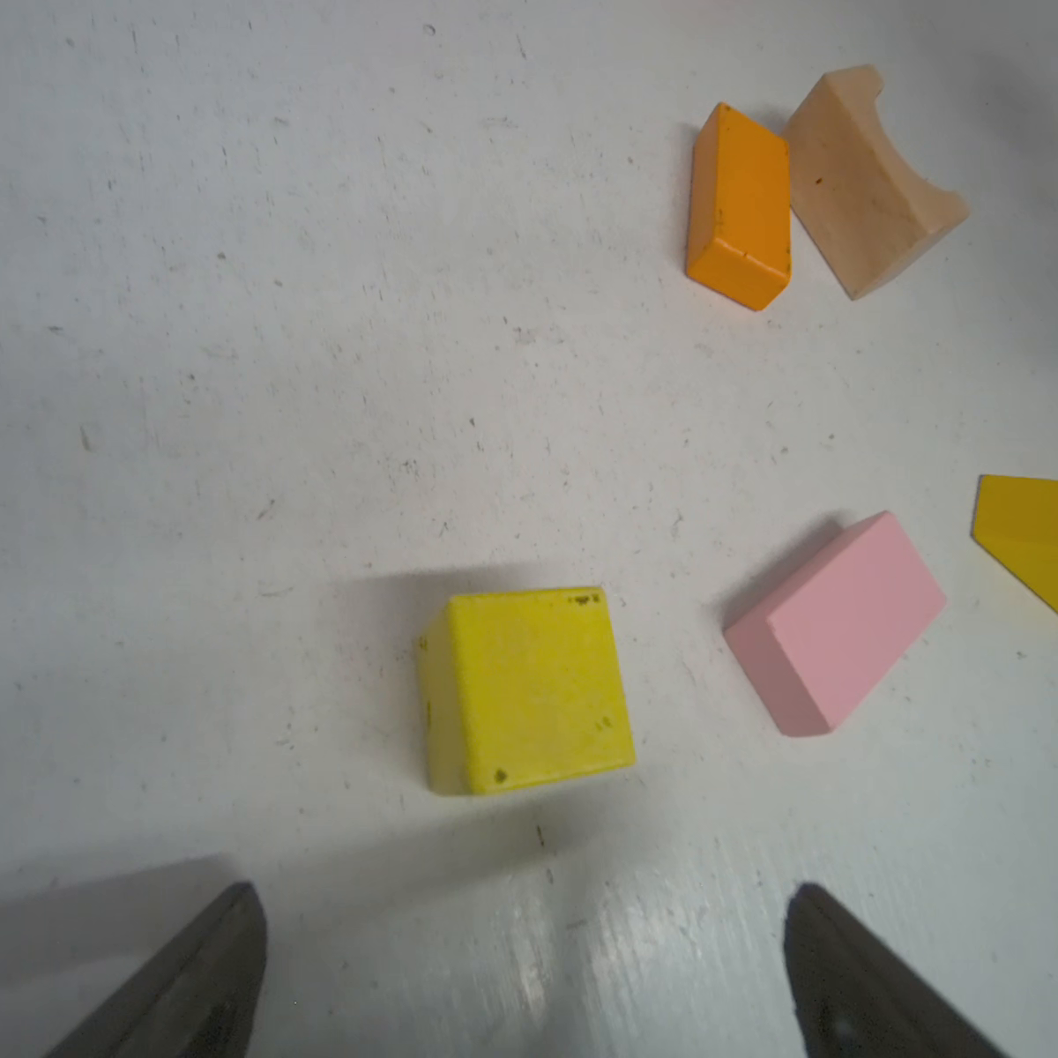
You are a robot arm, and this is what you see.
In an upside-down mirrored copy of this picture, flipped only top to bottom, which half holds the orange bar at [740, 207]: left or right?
right
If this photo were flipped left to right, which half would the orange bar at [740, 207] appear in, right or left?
left
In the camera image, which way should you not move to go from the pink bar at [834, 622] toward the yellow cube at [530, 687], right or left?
right
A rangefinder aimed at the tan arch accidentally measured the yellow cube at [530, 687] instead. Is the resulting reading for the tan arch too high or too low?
too low
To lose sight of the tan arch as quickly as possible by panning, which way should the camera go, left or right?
left
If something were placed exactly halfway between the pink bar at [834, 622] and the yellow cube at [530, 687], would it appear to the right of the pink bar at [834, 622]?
no
